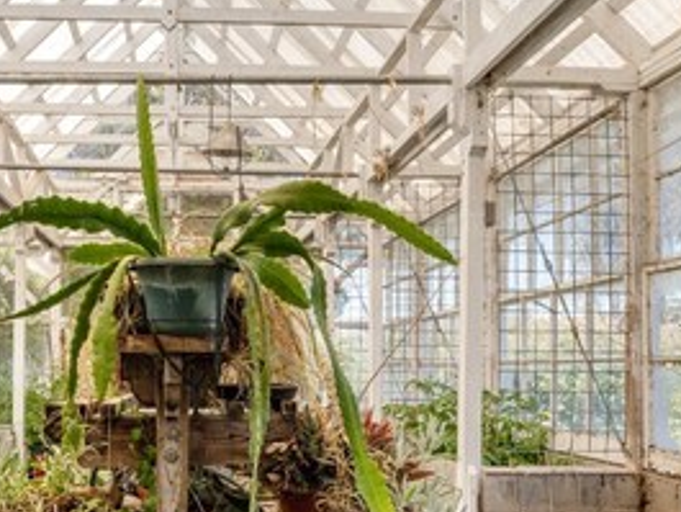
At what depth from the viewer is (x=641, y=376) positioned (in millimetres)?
4562

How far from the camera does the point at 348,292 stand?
932 cm

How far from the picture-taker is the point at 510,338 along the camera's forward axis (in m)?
6.16

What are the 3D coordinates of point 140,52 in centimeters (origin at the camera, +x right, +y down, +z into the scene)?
(-219, -216, 872)

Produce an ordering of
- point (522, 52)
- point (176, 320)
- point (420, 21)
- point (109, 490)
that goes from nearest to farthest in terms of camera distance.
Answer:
1. point (176, 320)
2. point (109, 490)
3. point (522, 52)
4. point (420, 21)

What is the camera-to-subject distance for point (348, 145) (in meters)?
5.54

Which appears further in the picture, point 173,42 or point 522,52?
point 173,42

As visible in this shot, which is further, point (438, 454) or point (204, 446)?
point (438, 454)

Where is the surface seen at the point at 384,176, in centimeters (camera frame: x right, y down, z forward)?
(21, -40, 438)

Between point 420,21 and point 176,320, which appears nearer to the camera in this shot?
point 176,320

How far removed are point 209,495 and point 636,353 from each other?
11.4 ft

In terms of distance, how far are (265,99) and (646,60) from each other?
4.32m

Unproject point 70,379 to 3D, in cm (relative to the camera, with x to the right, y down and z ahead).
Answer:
(-48, 22, 136)

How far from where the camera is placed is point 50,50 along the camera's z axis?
7.68m

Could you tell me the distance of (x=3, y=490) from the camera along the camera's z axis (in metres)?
1.46

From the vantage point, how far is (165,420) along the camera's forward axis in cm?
150

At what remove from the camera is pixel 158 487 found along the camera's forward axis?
150 cm

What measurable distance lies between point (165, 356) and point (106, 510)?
13.5 inches

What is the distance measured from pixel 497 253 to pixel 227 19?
2601mm

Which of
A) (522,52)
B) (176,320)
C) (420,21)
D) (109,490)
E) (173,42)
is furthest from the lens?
(173,42)

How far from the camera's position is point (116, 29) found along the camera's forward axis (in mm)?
7974

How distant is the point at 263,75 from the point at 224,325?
82.6 inches

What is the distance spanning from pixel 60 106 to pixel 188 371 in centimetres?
449
